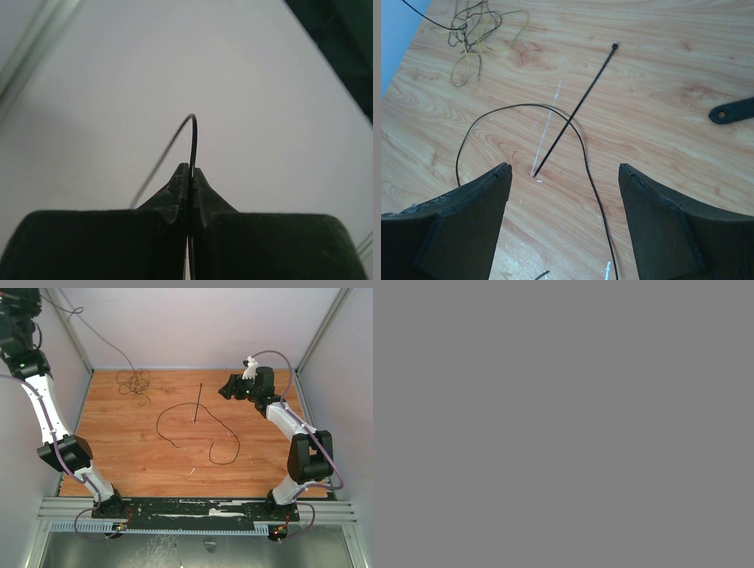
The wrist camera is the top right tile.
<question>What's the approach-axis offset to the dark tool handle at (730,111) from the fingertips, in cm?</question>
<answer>11.7 cm</answer>
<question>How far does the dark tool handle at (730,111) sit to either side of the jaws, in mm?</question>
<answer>right 203 mm</answer>
